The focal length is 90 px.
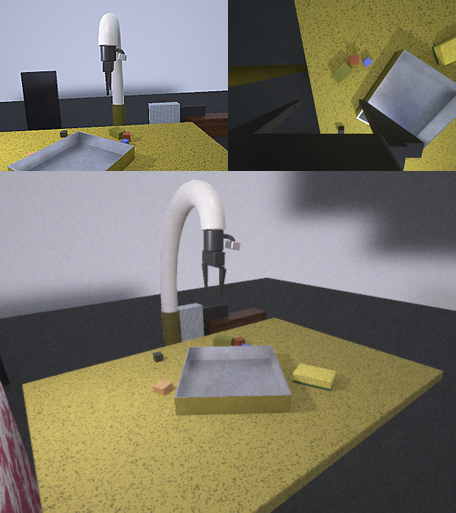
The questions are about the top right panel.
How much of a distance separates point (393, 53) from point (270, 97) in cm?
145.9

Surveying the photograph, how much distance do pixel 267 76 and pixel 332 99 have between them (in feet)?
1.514

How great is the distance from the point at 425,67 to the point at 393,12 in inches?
7.98

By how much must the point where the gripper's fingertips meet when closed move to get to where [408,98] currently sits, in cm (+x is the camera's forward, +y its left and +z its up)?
(19.4, -27.4, -2.2)

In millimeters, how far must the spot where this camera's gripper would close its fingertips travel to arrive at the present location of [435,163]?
635

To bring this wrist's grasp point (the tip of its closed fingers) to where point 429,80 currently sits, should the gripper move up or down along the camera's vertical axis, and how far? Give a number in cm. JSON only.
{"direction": "up", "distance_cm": 4.5}

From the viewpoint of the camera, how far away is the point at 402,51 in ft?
0.866

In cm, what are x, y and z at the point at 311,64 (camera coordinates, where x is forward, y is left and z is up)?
(32.4, 11.2, 7.7)

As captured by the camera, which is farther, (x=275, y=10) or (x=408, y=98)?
(x=275, y=10)

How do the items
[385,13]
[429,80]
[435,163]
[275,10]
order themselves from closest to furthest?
1. [385,13]
2. [429,80]
3. [435,163]
4. [275,10]

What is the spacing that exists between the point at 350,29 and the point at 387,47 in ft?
0.454

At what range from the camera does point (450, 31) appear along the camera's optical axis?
0.286m

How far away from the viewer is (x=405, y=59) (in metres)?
0.308

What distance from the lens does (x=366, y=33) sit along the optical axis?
295 millimetres

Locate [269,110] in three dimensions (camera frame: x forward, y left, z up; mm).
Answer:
(1234, 999, -343)

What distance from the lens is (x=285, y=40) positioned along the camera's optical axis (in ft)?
3.317

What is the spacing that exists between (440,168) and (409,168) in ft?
0.464

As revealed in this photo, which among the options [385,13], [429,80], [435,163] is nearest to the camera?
[385,13]

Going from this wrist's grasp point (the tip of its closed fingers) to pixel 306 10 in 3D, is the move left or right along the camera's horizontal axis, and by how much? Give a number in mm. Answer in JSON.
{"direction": "left", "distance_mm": 93}

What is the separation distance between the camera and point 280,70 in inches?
25.16

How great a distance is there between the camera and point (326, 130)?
391 mm

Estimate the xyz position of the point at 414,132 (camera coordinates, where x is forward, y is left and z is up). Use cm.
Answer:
(37.8, -30.6, -20.2)

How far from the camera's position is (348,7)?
0.913 ft

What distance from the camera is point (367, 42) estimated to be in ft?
0.989

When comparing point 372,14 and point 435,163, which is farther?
point 435,163

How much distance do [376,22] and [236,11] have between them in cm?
153.3
